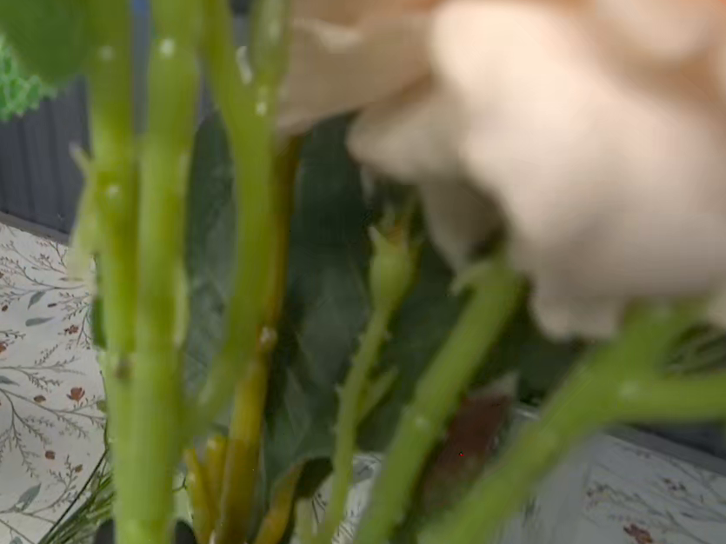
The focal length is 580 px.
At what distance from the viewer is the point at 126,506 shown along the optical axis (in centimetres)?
6.6

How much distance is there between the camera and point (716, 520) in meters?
0.52

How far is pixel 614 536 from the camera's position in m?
0.49

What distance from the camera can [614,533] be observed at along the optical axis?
1.613ft

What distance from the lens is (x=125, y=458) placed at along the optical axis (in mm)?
65

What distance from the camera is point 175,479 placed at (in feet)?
0.22

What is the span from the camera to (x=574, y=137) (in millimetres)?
52

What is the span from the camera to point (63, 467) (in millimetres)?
416
